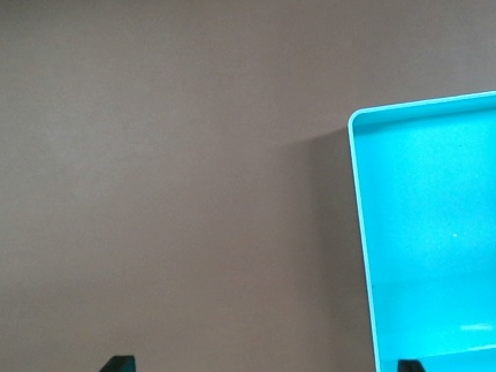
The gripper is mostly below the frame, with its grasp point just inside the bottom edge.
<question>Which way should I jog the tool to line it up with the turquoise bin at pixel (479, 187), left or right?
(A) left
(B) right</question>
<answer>B</answer>
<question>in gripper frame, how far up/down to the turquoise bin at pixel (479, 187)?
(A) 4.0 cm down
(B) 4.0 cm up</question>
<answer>B</answer>
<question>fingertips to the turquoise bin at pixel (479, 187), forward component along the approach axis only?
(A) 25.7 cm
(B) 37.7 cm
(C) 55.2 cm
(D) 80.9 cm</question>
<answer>B</answer>
